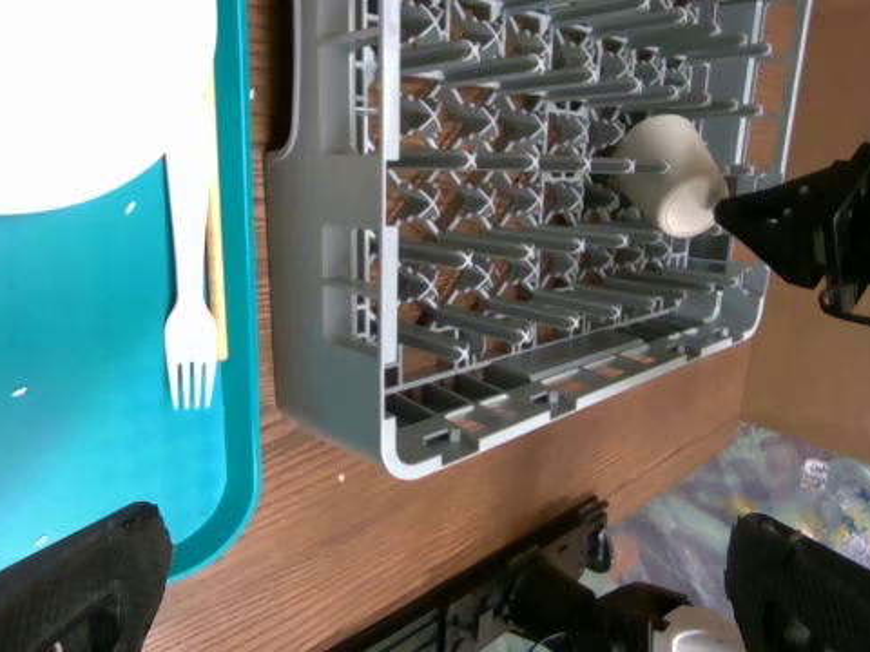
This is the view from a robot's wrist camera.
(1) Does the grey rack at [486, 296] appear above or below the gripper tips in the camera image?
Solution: Above
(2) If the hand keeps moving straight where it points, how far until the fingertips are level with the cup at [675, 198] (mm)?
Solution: ~383 mm
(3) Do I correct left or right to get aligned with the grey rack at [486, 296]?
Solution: Right
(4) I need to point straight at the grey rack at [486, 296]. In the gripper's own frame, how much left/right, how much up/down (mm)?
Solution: Right by 28 mm, down by 103 mm
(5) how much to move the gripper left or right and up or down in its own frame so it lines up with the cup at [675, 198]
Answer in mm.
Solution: Right by 175 mm, down by 38 mm
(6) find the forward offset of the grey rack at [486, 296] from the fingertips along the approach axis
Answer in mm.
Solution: ~340 mm
